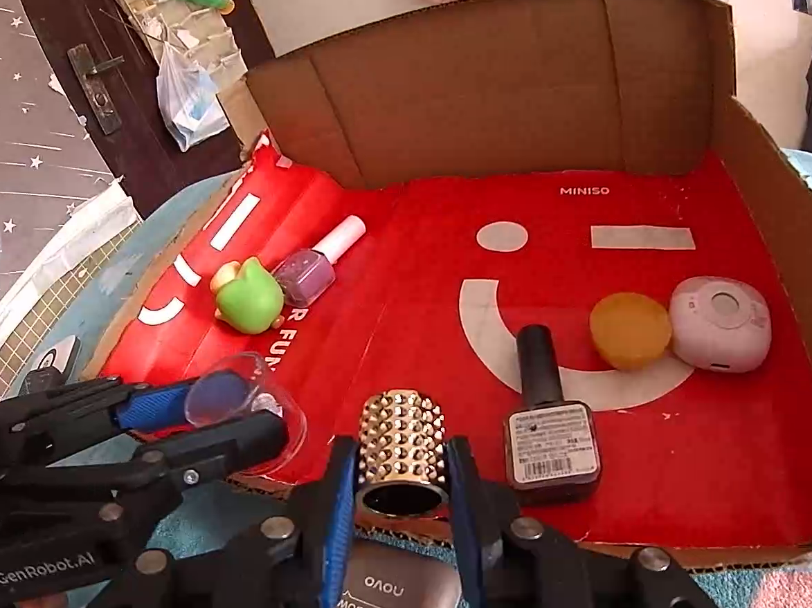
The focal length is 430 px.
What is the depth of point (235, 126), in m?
0.291
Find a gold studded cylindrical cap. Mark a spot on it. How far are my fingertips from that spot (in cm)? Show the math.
Where the fingertips would meet: at (402, 458), depth ≈ 12.9 cm
Gold studded cylindrical cap: at (399, 481), depth ≈ 10.3 cm
Ahead = object depth - fingertip depth = 10.3 - 12.9 = -2.6 cm
Right of the fingertips ≈ -0.1 cm
Down from the fingertips ≈ -0.1 cm
Distance = √(ahead² + right² + down²) = √((-2.6)² + (-0.1)² + (-0.1)²) = 2.6 cm
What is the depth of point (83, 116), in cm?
63.5
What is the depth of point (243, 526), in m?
0.177
